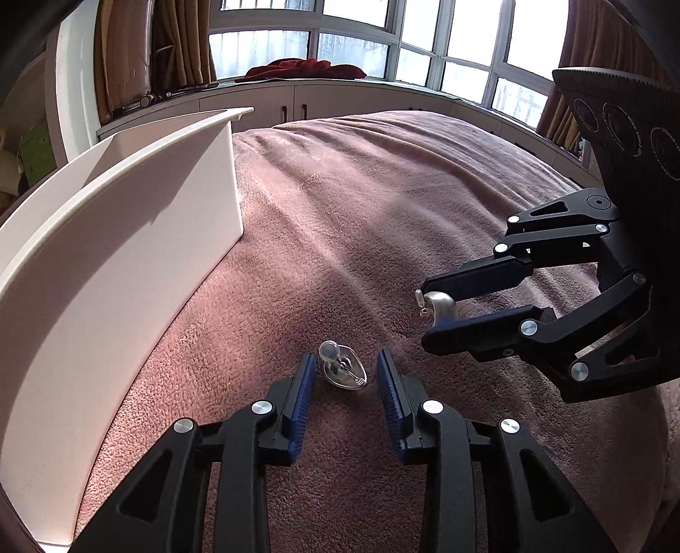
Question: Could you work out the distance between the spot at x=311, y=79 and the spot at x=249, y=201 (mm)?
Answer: 895 millimetres.

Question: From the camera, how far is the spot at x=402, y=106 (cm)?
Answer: 104.1 centimetres.

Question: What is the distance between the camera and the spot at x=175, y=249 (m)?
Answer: 0.122 metres.

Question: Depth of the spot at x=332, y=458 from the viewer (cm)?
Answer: 9.7 centimetres.

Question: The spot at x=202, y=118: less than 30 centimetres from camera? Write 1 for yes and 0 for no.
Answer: 1

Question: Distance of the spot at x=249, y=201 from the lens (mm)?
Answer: 213 millimetres.

